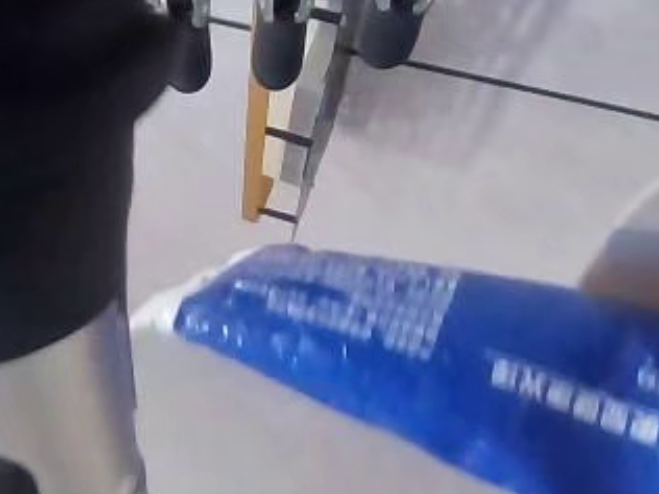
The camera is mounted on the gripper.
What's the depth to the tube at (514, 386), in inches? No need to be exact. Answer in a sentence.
The tube at (514, 386) is at a depth of 3 in.

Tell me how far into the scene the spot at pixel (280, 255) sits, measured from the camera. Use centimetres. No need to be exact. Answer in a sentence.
The distance between the lens and the spot at pixel (280, 255) is 13 cm.

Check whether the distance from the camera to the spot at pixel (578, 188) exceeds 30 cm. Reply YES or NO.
YES.

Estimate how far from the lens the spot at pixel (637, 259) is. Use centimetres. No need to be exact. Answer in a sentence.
The z-distance from the camera to the spot at pixel (637, 259) is 10 cm.

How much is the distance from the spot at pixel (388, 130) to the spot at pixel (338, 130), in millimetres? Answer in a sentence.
The spot at pixel (338, 130) lies at a distance from the spot at pixel (388, 130) of about 40 mm.

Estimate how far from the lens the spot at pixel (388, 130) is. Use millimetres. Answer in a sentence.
In camera coordinates, the spot at pixel (388, 130) has a depth of 520 mm.

